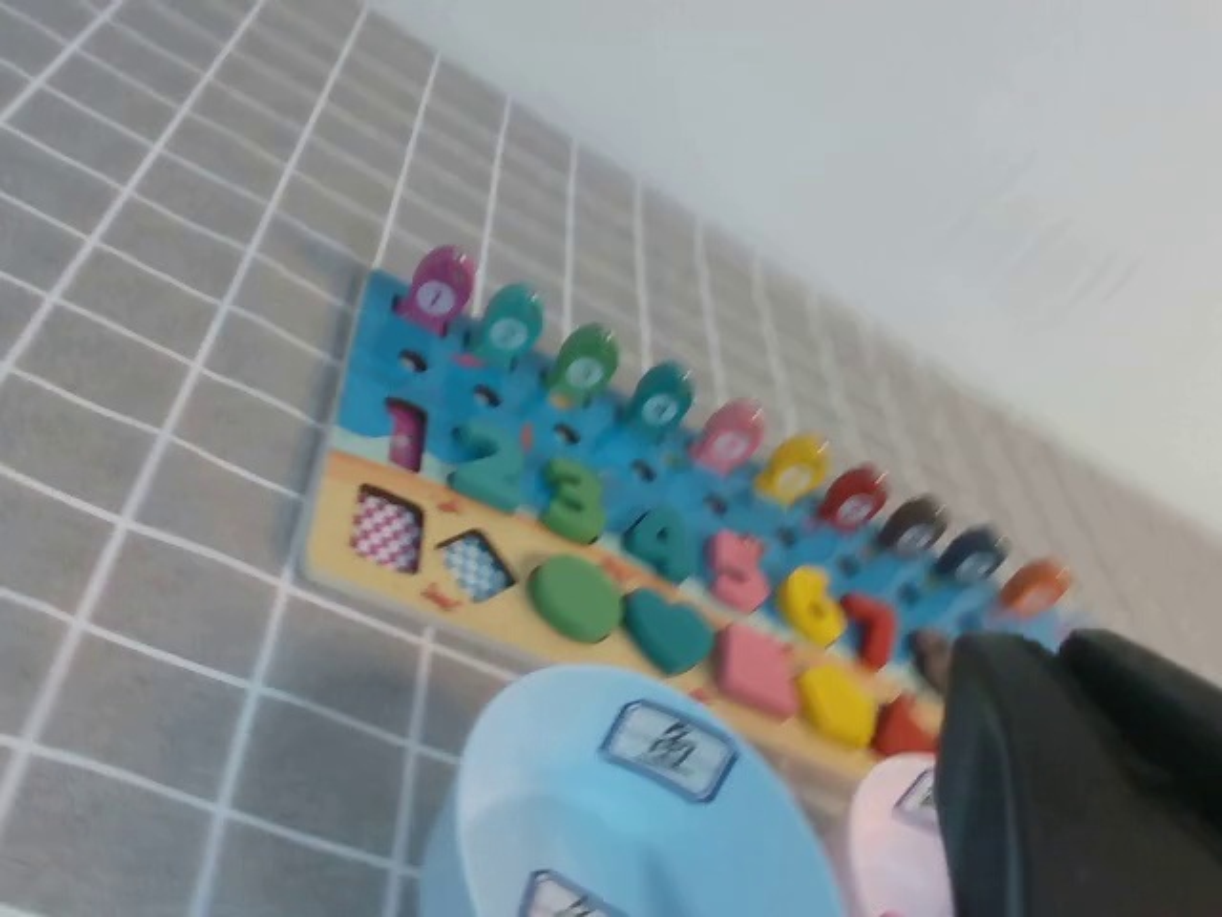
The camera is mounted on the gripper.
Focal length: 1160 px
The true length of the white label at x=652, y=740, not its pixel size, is 3.6 cm.
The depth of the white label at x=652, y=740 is 34.6 cm.
